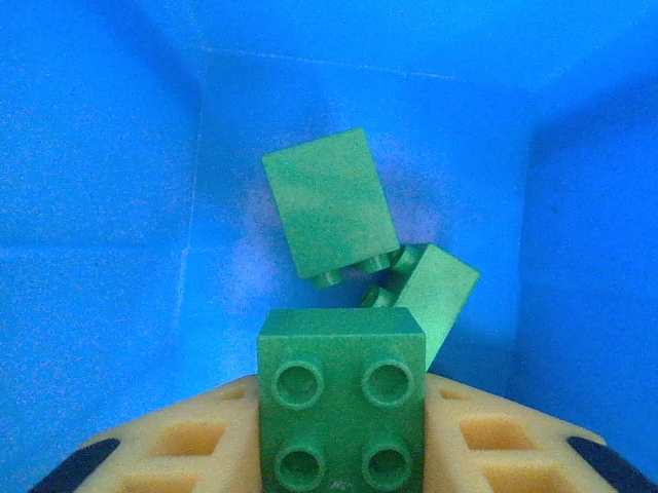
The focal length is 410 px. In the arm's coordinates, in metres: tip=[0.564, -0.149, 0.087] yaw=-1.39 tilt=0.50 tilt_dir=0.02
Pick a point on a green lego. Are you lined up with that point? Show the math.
Green lego: pixel (341, 349)
Spot straight below the gripper: (339, 398)
Gap right in the picture ≈ -0.001 m
Gap up in the picture ≈ 0.015 m
Picture right, in the arm's axes = (cos(yaw), sin(yaw)) = (cos(-1.39), sin(-1.39)) = (0.180, -0.984)
Picture up, in the arm's axes = (-sin(yaw), cos(yaw)) = (0.984, 0.180)
Move = gap right × picture right + gap up × picture up = -0.001 × (0.180, -0.984) + 0.015 × (0.984, 0.180) = (0.015, 0.004) m
Goal = tip + move = (0.564, -0.149) + (0.015, 0.004) = (0.579, -0.145) m
Length of the move = √(0.015² + 0.004²) = 0.016 m
Lined up (within 0.02 m)? 0.016 < 0.02, so yes
